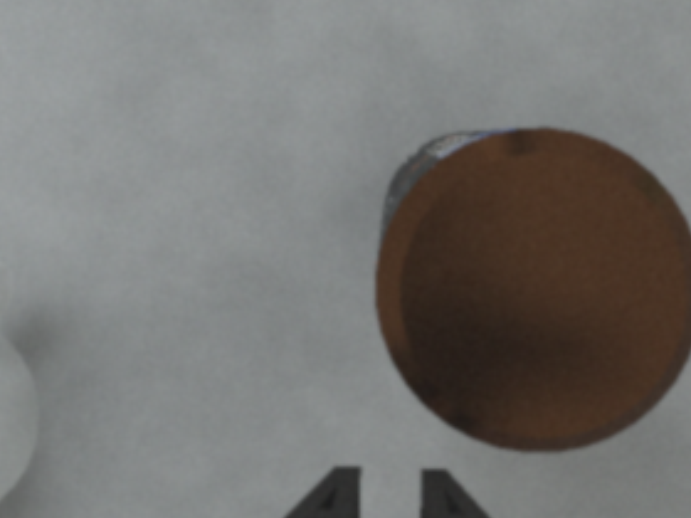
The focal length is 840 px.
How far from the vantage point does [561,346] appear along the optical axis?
13.5 centimetres

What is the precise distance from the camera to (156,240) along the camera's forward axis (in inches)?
10.76

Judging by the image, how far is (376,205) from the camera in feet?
0.879

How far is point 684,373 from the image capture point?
0.887 ft

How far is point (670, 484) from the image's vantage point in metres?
0.276

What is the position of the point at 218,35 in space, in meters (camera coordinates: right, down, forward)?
(-0.041, -0.071, 0.263)

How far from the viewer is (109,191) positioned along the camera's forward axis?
0.272m

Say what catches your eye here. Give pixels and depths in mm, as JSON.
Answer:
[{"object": "can", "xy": [536, 287], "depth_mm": 134}]

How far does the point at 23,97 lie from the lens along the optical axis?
10.59 inches

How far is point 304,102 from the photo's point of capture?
264mm
